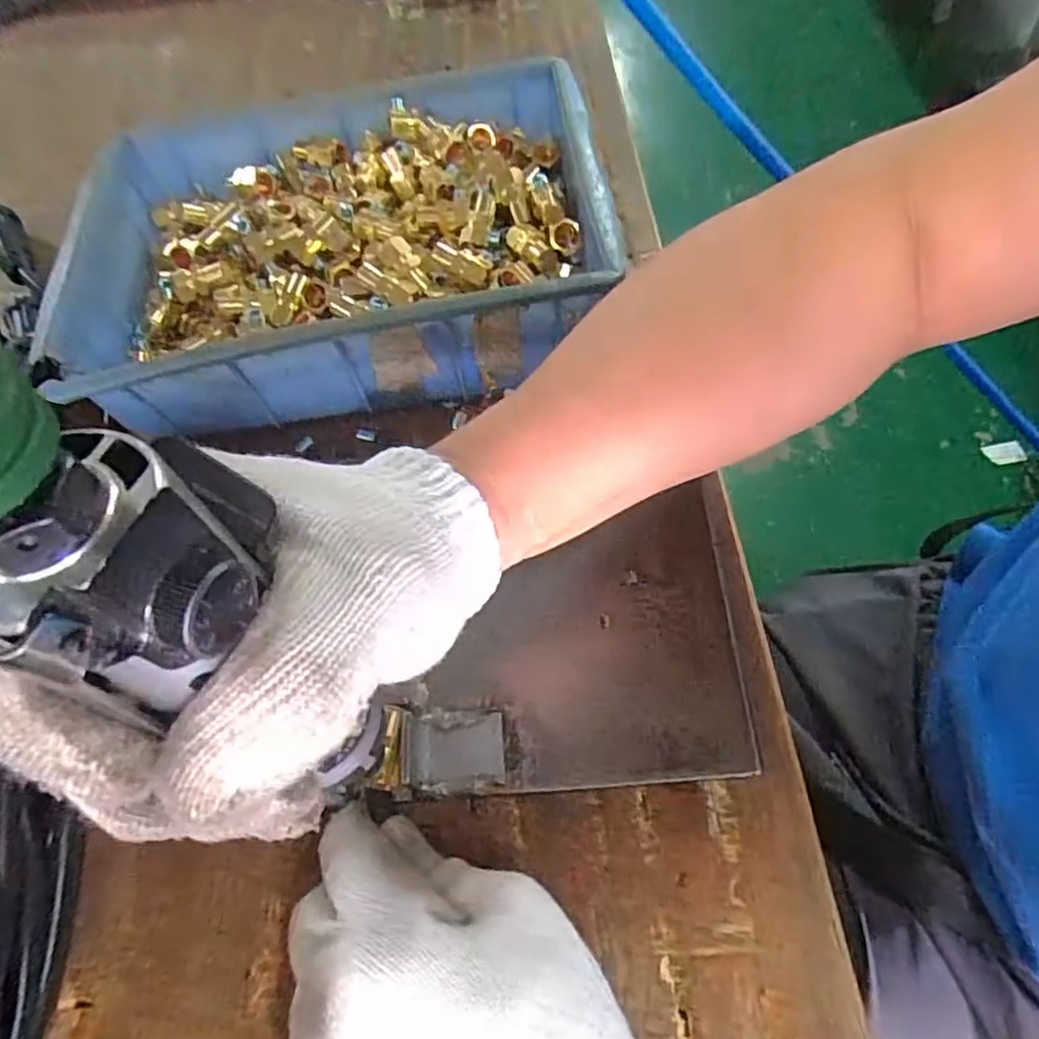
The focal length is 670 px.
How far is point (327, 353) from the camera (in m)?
0.361
